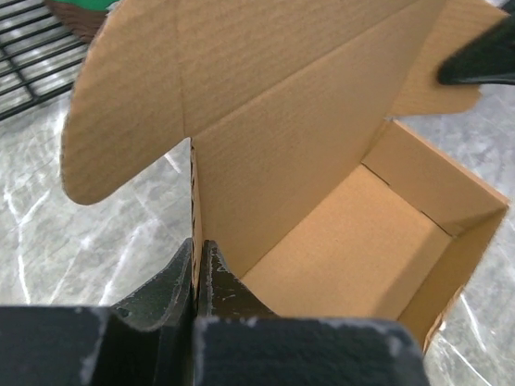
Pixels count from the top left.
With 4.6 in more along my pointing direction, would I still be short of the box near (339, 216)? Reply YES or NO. NO
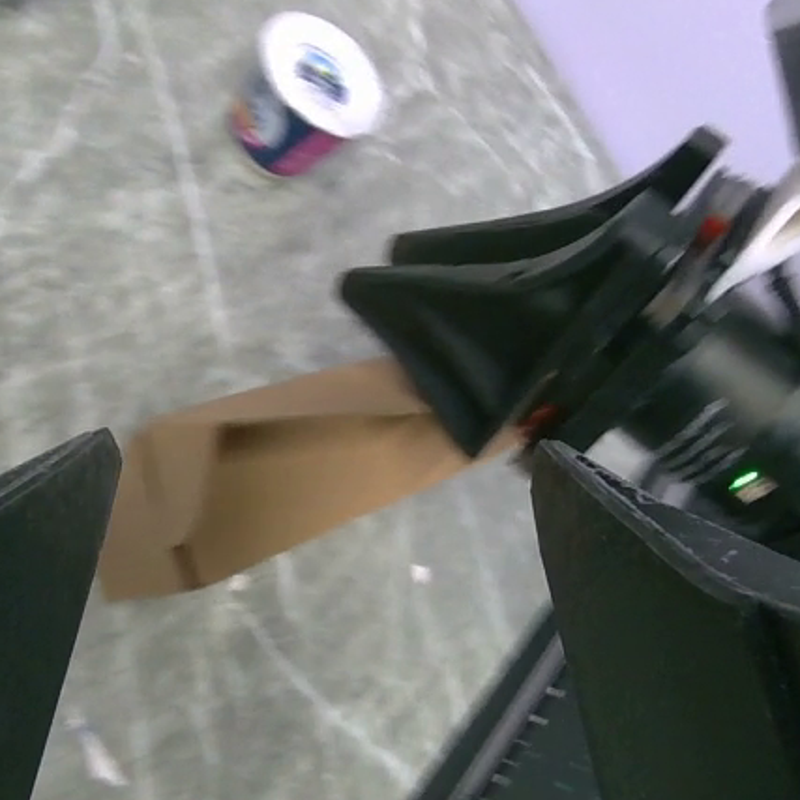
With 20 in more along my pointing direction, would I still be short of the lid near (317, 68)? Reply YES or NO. NO
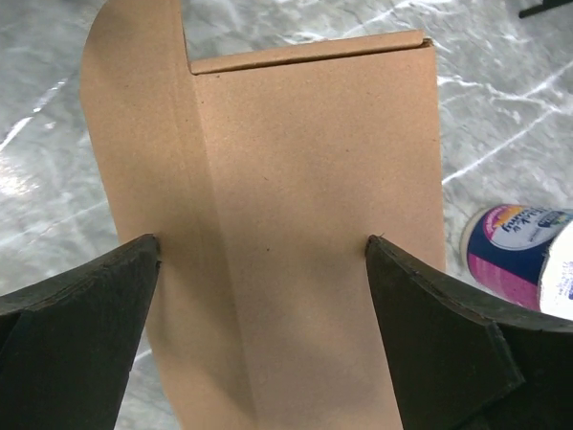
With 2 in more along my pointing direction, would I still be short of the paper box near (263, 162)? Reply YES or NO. NO
